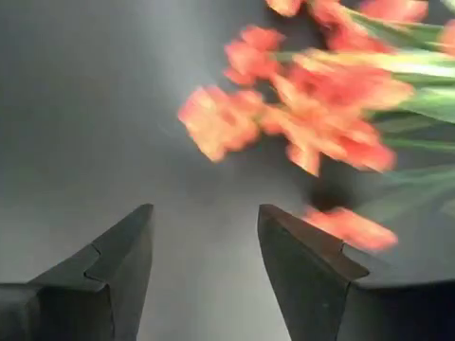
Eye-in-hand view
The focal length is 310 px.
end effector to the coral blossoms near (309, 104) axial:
0.056 m
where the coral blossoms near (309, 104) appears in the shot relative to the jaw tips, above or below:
above
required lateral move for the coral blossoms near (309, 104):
right
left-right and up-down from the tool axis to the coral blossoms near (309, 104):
right: 0.050 m, then up: 0.032 m
